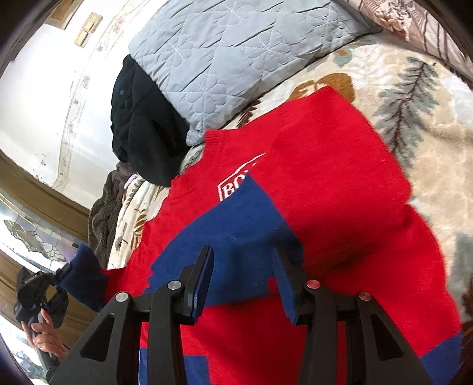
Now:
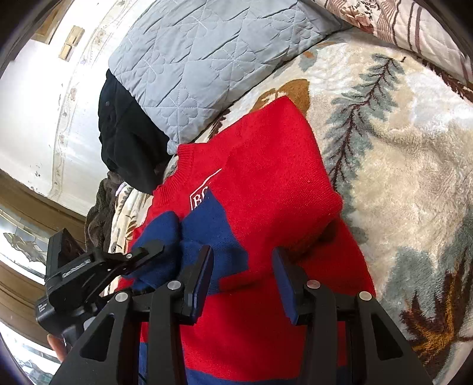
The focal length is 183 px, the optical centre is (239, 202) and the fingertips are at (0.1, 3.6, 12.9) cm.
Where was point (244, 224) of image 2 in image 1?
[297, 212]
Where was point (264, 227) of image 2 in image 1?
[322, 215]
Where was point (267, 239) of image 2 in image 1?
[327, 227]
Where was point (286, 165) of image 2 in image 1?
[346, 152]
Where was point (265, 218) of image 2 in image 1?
[324, 205]
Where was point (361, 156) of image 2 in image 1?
[413, 147]
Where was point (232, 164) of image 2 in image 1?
[280, 148]
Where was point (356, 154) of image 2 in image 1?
[409, 145]
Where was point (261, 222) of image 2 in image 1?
[319, 210]
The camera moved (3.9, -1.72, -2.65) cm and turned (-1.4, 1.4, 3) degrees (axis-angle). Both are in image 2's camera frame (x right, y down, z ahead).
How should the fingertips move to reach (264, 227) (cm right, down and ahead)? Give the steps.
Same point in image 1: (322, 215)
Lens distortion: too large to triangulate
Depth ≈ 13.5 cm
Right of the camera = (x − centre x) × depth ÷ focal length = (264 − 239) × 13.5 ÷ 183 = 1.8 cm
Down from the camera = (y − centre y) × depth ÷ focal length = (227 − 202) × 13.5 ÷ 183 = 1.8 cm
Offset = (right, down, depth) − fingertips = (1.8, 1.8, 13.5) − (0.1, 3.6, 12.9) = (1.7, -1.8, 0.6) cm
Between the fingers? maybe
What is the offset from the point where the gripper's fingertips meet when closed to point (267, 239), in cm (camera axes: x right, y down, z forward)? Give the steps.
Same point in image 1: (327, 227)
Lens distortion: too large to triangulate
Depth ≈ 13.1 cm
Right of the camera = (x − centre x) × depth ÷ focal length = (267 − 239) × 13.1 ÷ 183 = 2.0 cm
Down from the camera = (y − centre y) × depth ÷ focal length = (239 − 202) × 13.1 ÷ 183 = 2.6 cm
Offset = (right, down, depth) − fingertips = (2.0, 2.6, 13.1) − (0.1, 3.6, 12.9) = (1.9, -1.0, 0.2) cm
Between the fingers? yes
